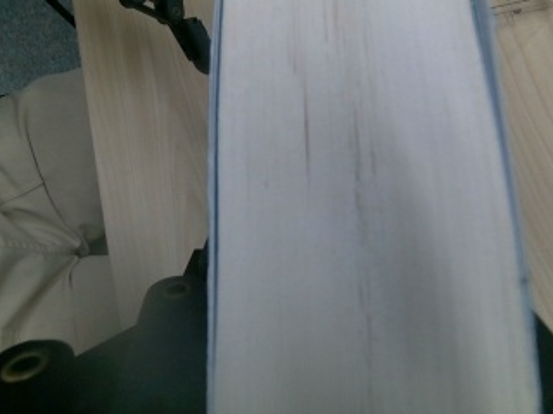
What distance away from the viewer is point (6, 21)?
1.15m

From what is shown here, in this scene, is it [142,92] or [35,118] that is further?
[35,118]

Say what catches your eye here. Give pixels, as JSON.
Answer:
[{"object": "white page block", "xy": [360, 207]}]

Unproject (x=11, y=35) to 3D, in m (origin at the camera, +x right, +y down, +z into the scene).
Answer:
(-0.809, -0.525, 1.135)

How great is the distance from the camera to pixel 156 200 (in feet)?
0.98

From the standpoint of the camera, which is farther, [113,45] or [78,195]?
[78,195]

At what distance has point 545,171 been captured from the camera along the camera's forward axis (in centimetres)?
29.0

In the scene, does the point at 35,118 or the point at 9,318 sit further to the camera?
the point at 35,118

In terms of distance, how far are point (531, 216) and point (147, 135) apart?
310mm

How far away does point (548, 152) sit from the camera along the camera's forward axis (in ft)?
0.96

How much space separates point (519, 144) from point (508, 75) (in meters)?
0.06

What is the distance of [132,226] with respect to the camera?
29.6cm

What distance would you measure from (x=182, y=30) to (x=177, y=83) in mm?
98

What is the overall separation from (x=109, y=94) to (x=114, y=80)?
1.4cm

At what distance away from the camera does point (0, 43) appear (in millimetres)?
1129

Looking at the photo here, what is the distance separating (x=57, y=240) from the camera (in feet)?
1.34

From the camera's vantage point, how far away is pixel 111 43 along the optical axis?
13.31 inches

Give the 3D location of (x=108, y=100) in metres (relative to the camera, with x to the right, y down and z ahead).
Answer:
(-0.146, -0.092, 0.324)
